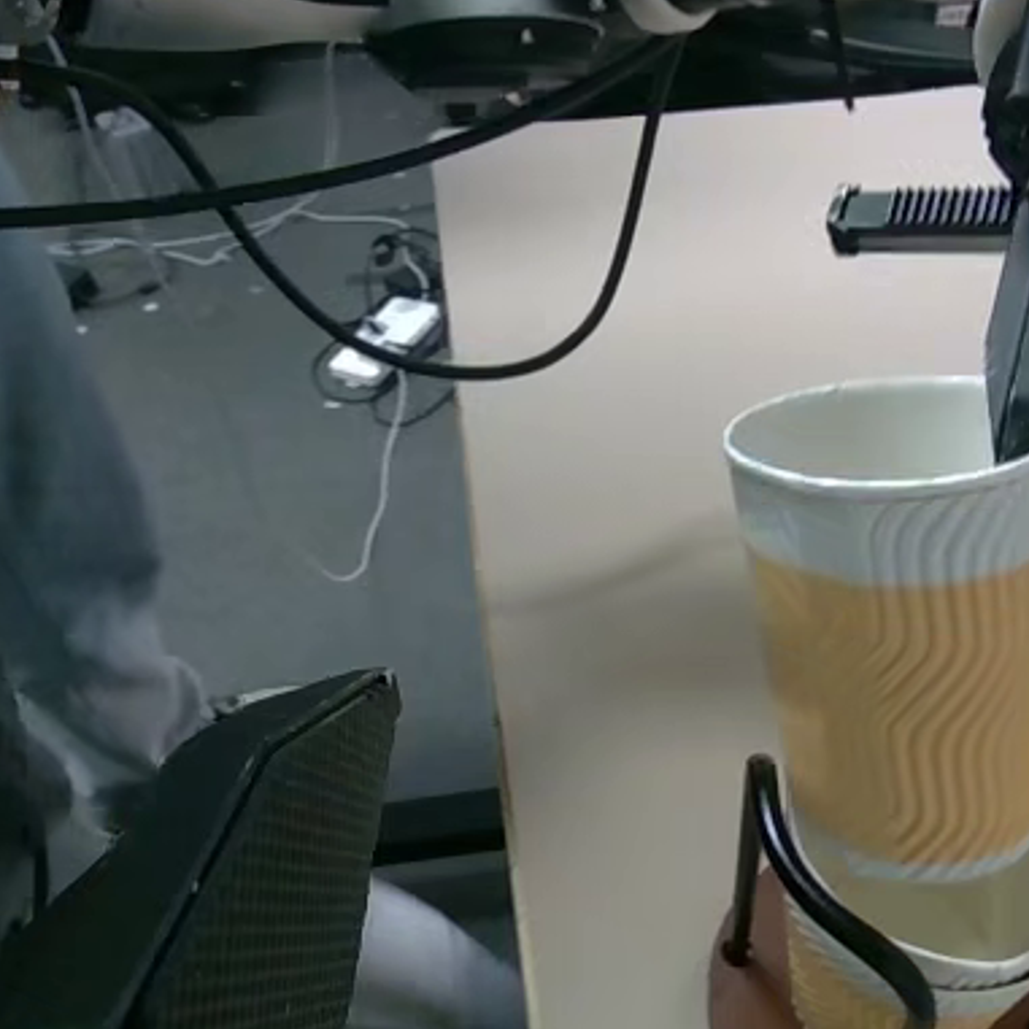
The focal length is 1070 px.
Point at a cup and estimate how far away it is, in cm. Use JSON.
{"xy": [911, 619], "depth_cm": 18.6}
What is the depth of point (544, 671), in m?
0.403
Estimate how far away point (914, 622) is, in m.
0.186
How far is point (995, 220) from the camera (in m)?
0.227
